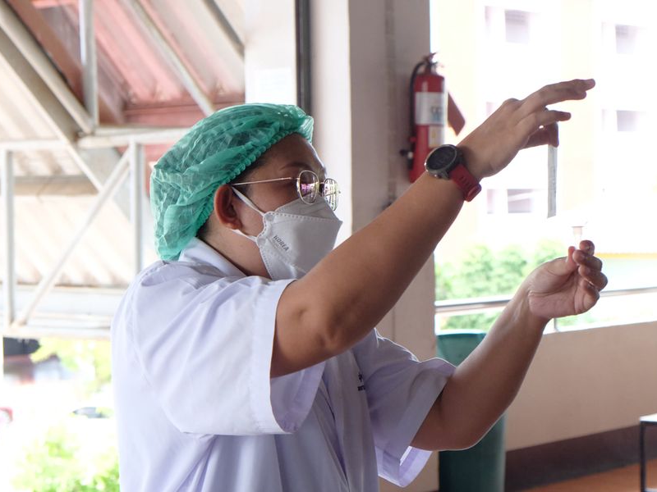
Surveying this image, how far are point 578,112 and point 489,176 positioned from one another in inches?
562

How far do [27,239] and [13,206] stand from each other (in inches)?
19.0

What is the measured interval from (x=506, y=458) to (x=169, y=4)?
278 cm

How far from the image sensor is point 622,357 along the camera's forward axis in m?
5.17

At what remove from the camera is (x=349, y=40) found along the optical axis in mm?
3398

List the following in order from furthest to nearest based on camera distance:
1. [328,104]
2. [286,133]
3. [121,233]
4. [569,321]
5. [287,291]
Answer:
[569,321] > [121,233] > [328,104] > [286,133] > [287,291]

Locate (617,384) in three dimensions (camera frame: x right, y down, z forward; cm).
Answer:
(166, 80, 514)

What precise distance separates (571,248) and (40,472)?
355cm

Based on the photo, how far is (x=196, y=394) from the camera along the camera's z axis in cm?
117

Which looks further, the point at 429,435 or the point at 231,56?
the point at 231,56

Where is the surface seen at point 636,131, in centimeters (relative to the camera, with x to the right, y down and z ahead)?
(546, -203, 1585)

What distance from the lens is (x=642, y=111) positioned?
15826 mm

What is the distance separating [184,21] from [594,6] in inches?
509

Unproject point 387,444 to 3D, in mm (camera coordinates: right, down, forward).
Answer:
(104, 351, 1588)

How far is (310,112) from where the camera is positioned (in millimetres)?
3538

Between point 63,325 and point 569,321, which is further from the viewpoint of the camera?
point 569,321

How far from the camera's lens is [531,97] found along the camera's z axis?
1.10 m

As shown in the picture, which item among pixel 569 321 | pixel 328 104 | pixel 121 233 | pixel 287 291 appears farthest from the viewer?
pixel 569 321

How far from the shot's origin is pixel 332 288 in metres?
1.06

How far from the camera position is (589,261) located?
1.34 m

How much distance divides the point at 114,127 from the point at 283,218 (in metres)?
3.46

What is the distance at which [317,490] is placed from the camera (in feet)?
4.33

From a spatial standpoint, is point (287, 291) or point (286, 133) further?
point (286, 133)
